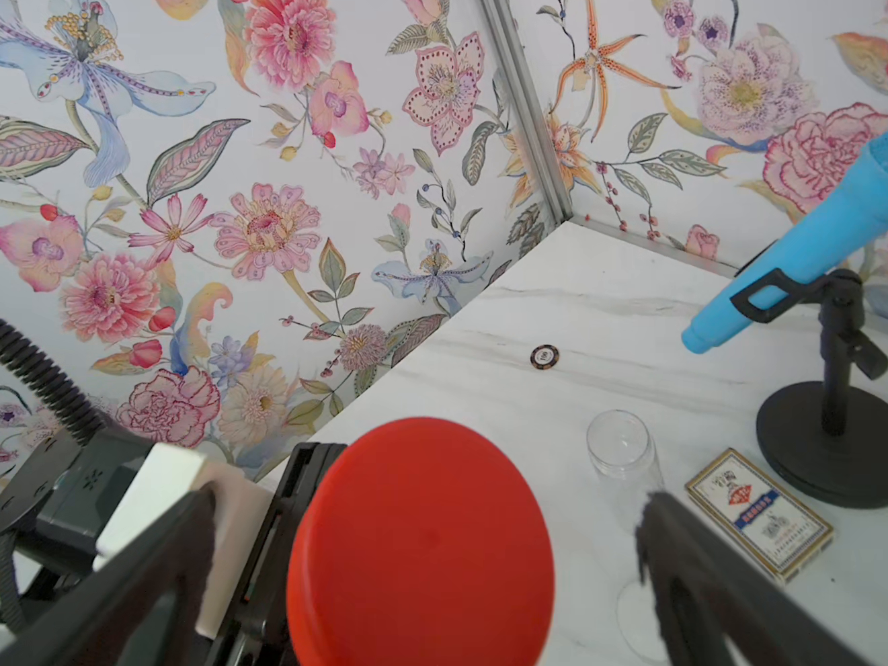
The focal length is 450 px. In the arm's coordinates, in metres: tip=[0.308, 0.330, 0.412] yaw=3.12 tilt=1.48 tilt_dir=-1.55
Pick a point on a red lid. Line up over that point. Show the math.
Red lid: at (421, 566)
Going straight down, the gripper lands at: (470, 580)
Error right in the image ≈ -0.010 m
Error up in the image ≈ 0.002 m
Image right, in the arm's axes = (cos(yaw), sin(yaw)) = (cos(3.12), sin(3.12)) = (-1.000, 0.022)
Image up, in the arm's axes = (-sin(yaw), cos(yaw)) = (-0.022, -1.000)
Move = error right × image right + error up × image up = -0.010 × (-1.000, 0.022) + 0.002 × (-0.022, -1.000) = (0.010, -0.002) m
Goal = tip + move = (0.308, 0.330) + (0.010, -0.002) = (0.318, 0.328) m
Length of the move = √(0.010² + (-0.002)²) = 0.010 m
Already lined up (within 0.02 m)? 0.010 < 0.02, so yes
